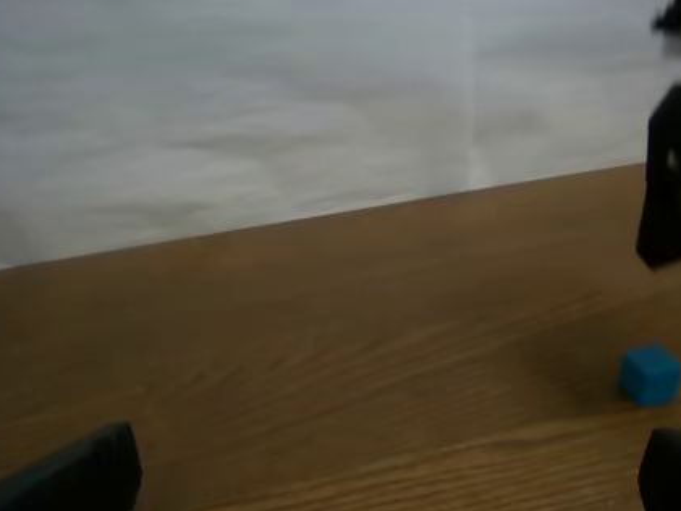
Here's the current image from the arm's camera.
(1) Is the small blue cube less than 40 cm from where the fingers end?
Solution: yes
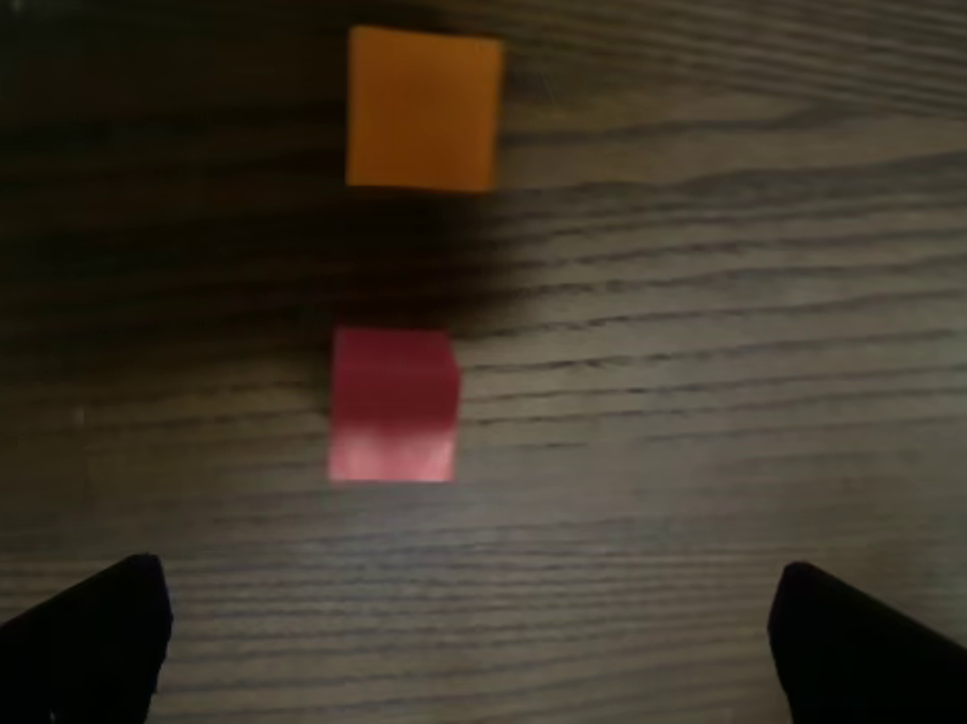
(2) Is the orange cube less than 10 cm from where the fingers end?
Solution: yes
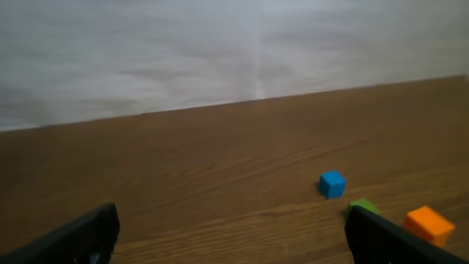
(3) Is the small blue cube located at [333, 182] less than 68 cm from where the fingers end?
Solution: yes
